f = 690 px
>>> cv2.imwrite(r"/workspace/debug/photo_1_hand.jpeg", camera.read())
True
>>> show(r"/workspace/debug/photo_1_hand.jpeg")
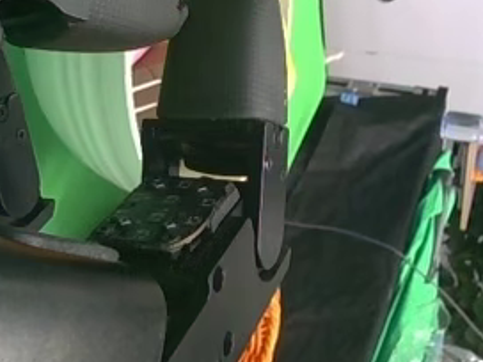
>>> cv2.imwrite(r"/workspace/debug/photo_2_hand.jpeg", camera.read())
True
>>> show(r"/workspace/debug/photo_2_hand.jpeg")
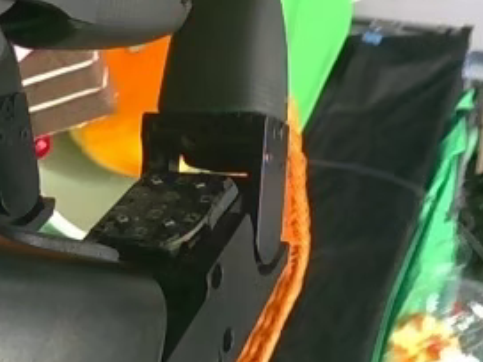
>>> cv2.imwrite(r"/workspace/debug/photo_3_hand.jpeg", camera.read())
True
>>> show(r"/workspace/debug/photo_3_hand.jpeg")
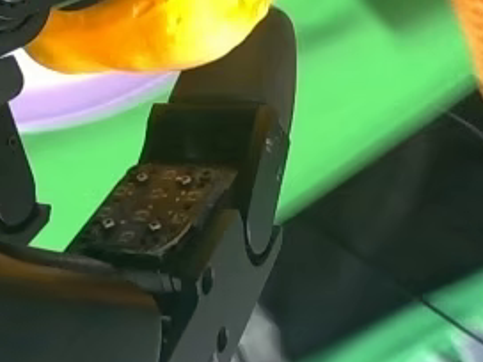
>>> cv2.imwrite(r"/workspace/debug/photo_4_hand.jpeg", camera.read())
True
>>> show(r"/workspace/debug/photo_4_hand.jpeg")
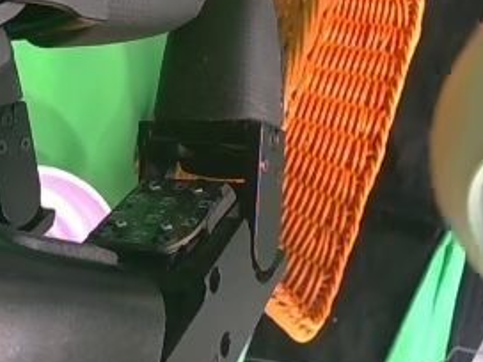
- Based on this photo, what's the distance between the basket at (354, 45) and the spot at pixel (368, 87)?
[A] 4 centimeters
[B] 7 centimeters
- [A]
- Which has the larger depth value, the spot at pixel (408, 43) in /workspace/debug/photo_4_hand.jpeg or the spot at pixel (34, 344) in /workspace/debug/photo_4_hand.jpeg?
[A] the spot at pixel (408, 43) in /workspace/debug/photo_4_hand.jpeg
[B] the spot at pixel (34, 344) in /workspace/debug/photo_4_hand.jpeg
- [A]
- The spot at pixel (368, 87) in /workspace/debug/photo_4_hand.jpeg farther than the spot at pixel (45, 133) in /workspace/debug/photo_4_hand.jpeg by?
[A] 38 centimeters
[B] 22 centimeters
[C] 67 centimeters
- [B]
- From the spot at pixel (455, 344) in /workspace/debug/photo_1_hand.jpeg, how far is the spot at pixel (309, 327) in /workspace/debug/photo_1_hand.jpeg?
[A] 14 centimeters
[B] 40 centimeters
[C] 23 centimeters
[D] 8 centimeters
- [C]
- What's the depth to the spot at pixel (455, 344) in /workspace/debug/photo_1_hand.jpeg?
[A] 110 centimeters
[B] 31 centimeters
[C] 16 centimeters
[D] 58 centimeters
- [A]
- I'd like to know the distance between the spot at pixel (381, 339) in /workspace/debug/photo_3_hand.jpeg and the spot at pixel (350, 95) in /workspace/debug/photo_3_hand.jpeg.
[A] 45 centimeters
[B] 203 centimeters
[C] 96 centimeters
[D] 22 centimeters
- [A]
